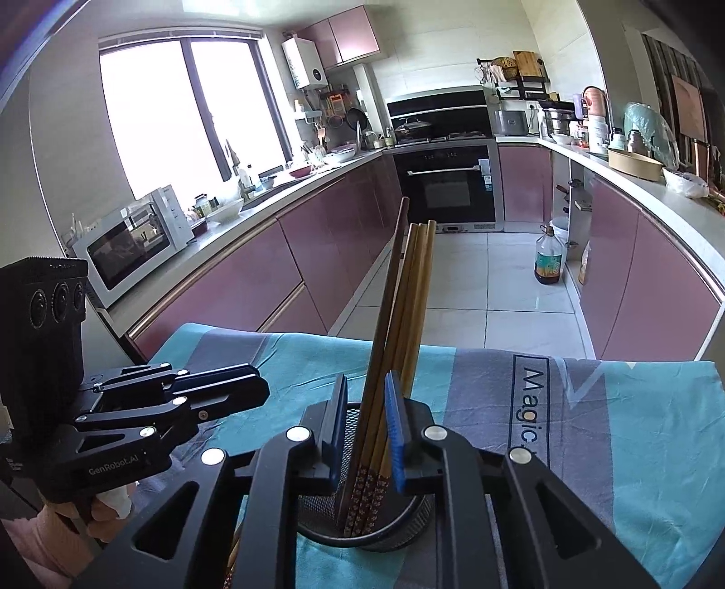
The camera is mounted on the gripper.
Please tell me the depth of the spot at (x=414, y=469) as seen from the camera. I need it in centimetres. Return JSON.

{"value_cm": 7}

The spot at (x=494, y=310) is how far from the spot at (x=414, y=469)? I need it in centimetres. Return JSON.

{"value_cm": 146}

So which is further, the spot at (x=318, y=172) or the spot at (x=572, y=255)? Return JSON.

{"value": "spot at (x=318, y=172)"}

